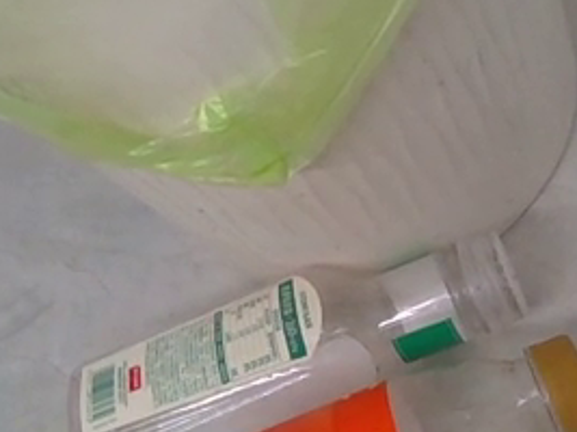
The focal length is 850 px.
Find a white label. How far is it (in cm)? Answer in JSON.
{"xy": [258, 335], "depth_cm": 35.4}
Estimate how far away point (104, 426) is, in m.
0.363
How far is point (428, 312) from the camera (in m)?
0.352
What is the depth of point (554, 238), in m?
0.394
